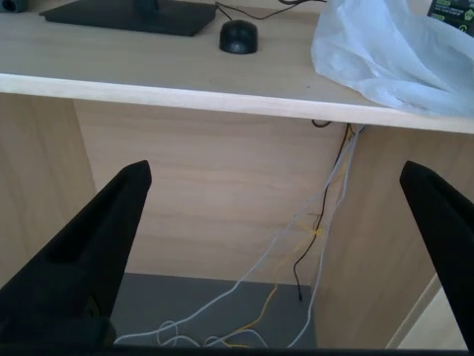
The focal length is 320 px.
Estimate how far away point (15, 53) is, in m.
0.350
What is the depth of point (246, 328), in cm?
108.4
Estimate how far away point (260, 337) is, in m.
1.068
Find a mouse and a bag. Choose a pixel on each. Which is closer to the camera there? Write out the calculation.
Mouse: at (238, 37), depth ≈ 40.3 cm
Bag: at (413, 68), depth ≈ 28.7 cm
Comparison: 28.7 < 40.3
Answer: bag
